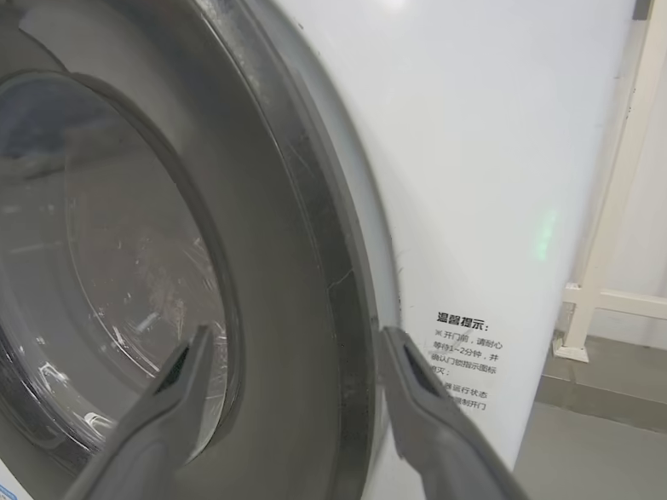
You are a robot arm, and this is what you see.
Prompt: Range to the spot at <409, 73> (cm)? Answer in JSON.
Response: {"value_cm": 17.8}

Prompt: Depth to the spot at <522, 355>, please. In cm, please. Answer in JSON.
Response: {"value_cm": 18.7}

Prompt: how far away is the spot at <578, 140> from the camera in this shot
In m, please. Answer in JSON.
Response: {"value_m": 0.159}

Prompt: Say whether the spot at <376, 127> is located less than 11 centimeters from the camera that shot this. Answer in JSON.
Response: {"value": false}

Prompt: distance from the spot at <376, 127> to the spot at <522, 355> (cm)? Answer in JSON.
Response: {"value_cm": 11.7}

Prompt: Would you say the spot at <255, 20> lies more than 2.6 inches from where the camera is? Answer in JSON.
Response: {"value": true}

